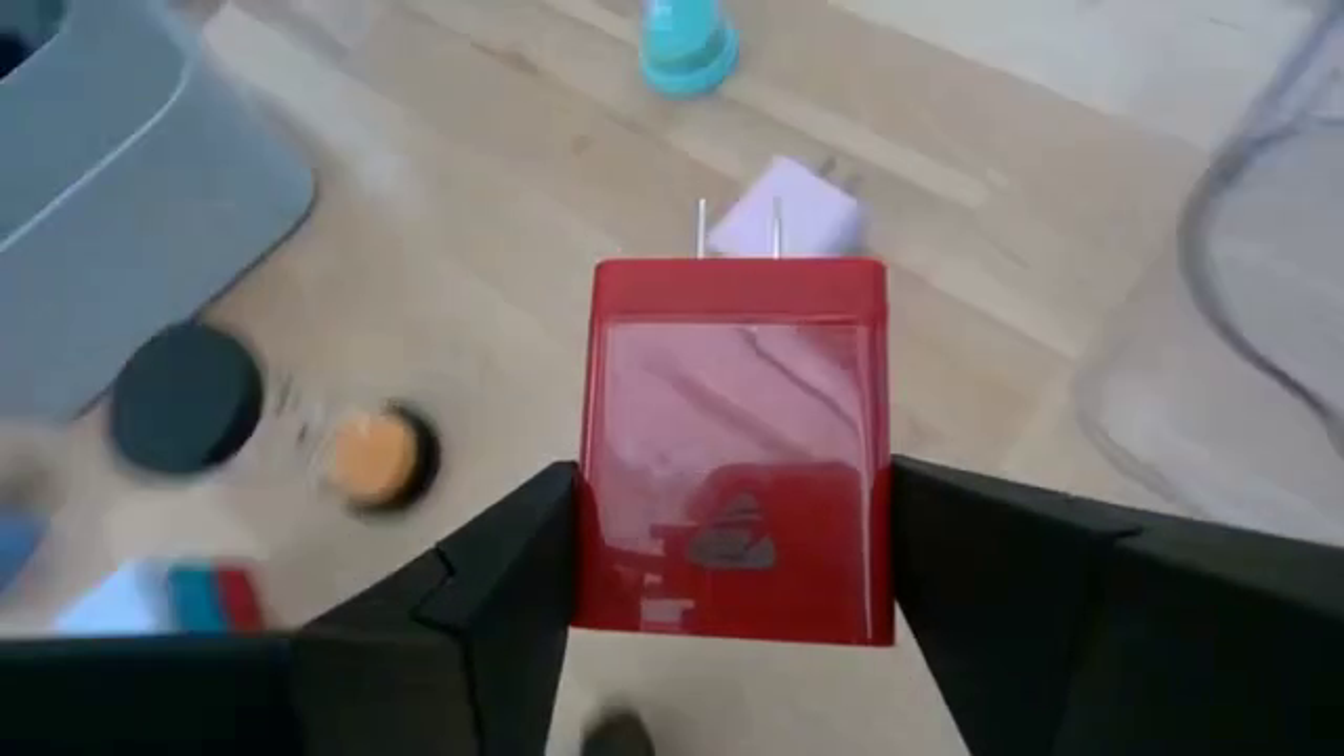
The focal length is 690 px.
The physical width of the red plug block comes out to 4.1 centimeters.
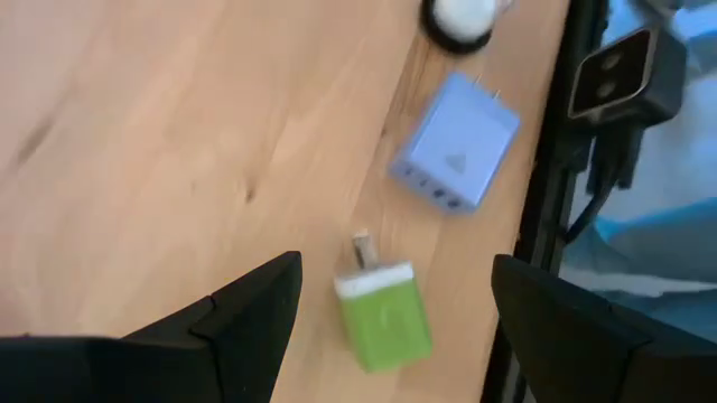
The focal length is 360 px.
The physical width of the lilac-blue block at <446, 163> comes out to 4.4 centimeters.
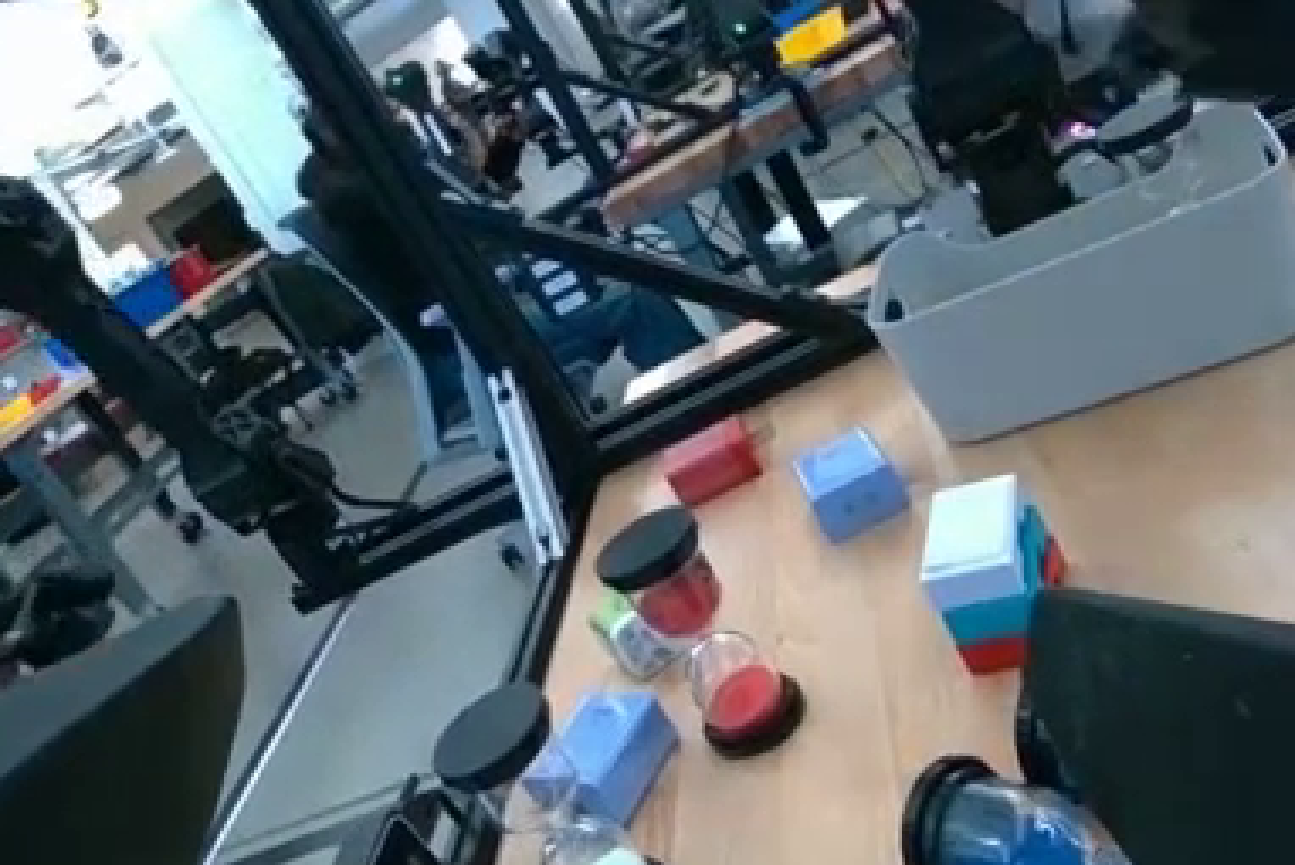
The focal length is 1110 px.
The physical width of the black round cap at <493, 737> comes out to 4.4 centimeters.
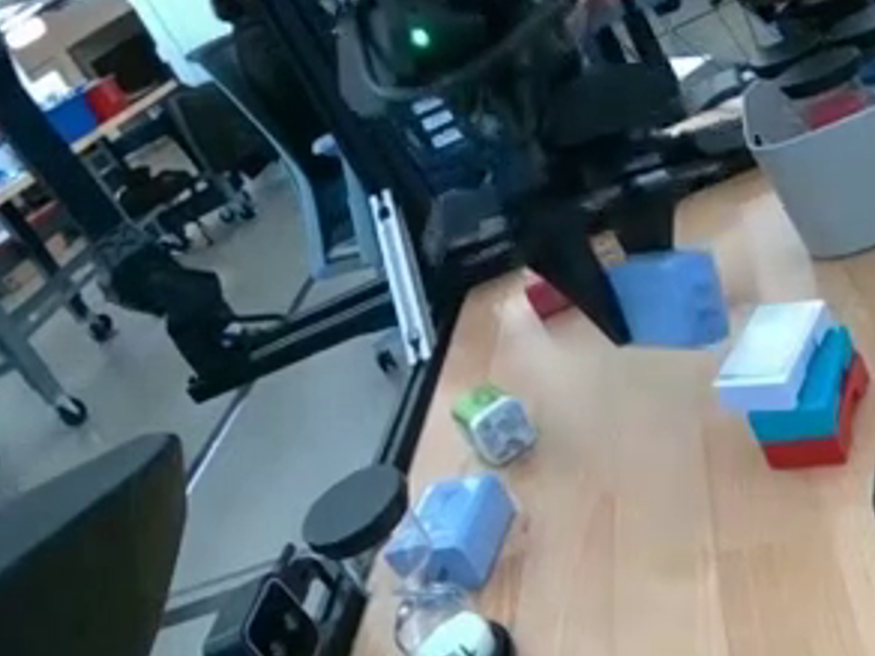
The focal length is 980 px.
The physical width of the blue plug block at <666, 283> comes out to 5.3 centimeters.
